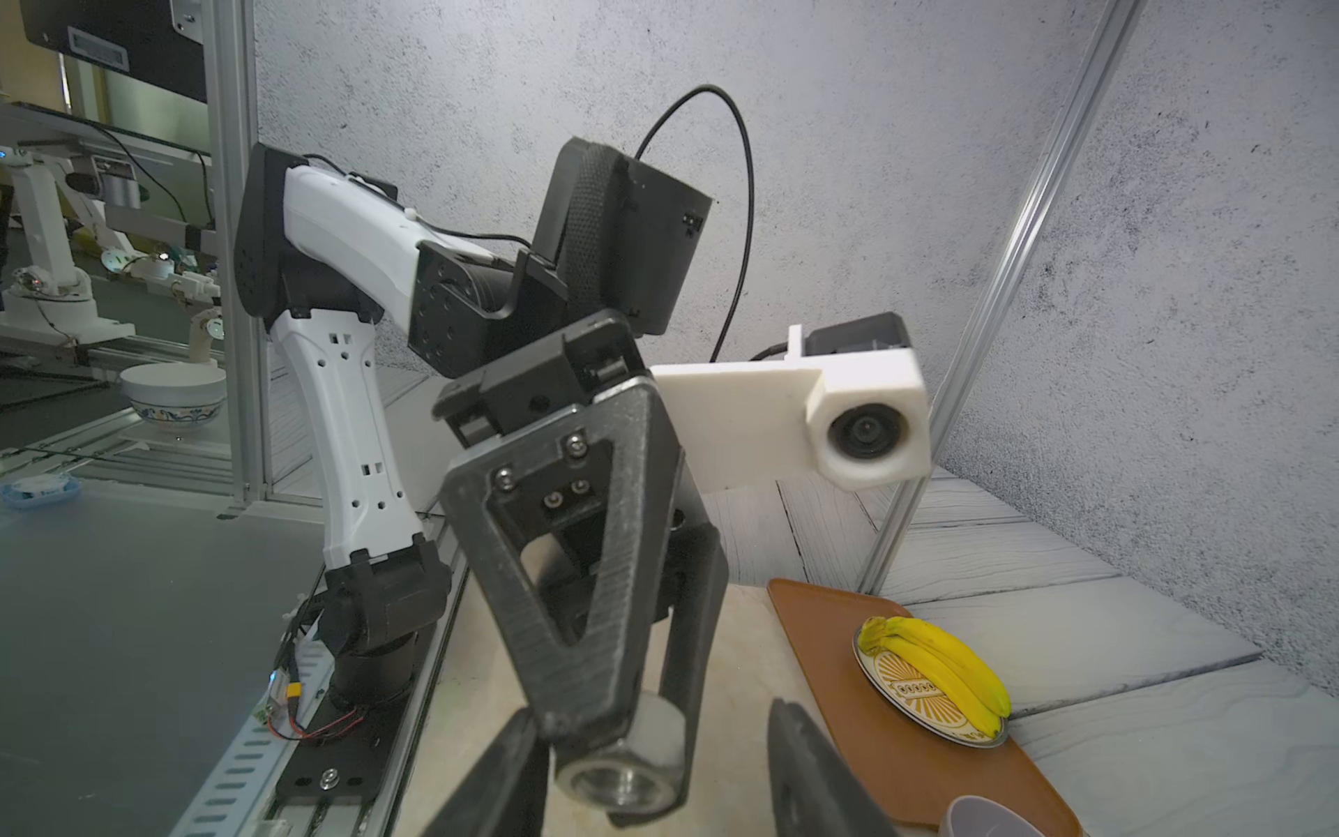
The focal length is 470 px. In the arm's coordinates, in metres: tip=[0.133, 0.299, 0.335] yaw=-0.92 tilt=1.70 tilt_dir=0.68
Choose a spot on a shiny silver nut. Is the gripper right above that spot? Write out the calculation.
Shiny silver nut: pixel (624, 767)
Going straight down, the gripper lands at: (664, 714)
Gap right in the image ≈ -0.006 m
Gap up in the image ≈ -0.012 m
Image right, in the arm's axes = (cos(yaw), sin(yaw)) = (cos(-0.92), sin(-0.92)) = (0.606, -0.796)
Image up, in the arm's axes = (-sin(yaw), cos(yaw)) = (0.796, 0.606)
Move = gap right × image right + gap up × image up = -0.006 × (0.606, -0.796) + (-0.012) × (0.796, 0.606) = (-0.013, -0.002) m
Goal = tip + move = (0.133, 0.299) + (-0.013, -0.002) = (0.120, 0.297) m
Distance to move = √((-0.013)² + (-0.002)²) = 0.013 m
Lined up (within 0.02 m)? 0.013 < 0.02, so yes
